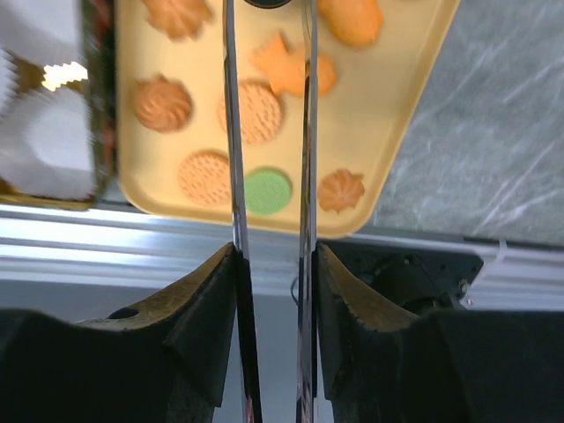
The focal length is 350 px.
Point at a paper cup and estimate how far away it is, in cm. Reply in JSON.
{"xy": [46, 152], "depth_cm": 26.2}
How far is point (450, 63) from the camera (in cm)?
27.3
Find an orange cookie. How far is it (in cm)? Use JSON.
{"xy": [204, 181], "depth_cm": 28.6}
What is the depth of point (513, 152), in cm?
32.4
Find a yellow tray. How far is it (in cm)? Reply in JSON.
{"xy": [365, 115], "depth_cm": 28.3}
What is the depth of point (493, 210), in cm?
35.8
